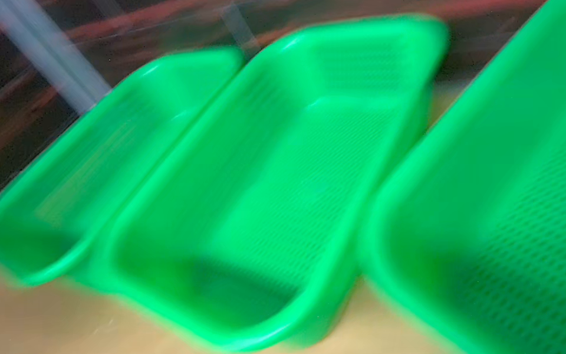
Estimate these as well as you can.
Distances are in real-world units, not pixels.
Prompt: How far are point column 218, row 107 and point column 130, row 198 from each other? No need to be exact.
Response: I'd say 14 centimetres.

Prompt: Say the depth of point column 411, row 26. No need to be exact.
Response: Estimated at 43 centimetres.

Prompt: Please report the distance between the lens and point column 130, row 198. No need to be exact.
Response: It's about 46 centimetres away.

